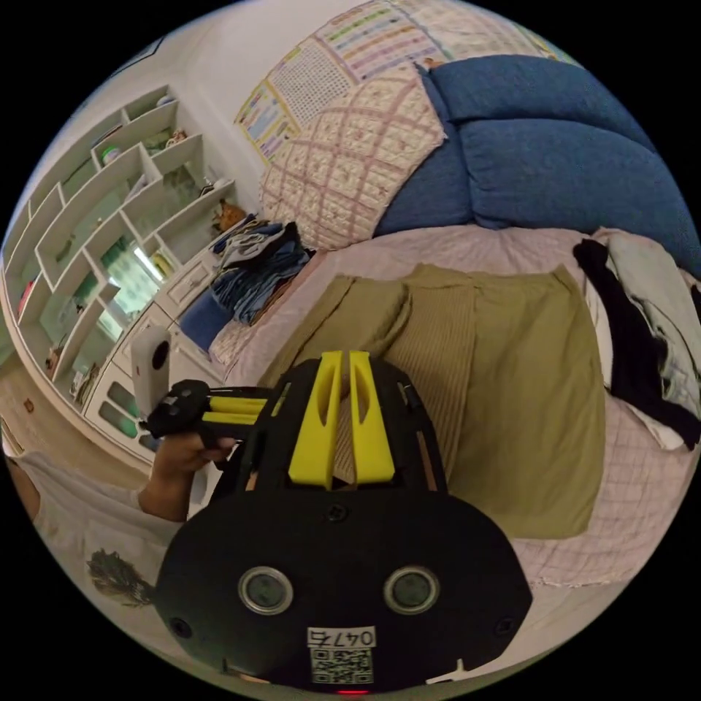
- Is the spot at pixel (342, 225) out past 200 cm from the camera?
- No
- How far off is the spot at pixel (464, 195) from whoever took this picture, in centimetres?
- Approximately 65.4 cm
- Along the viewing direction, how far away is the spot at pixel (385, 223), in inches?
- Approximately 36.8 in
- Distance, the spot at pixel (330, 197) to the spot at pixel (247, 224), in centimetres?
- Approximately 64.7 cm
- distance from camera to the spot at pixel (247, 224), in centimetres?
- Approximately 116.4 cm
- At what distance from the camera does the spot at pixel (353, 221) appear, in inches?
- Approximately 39.4 in
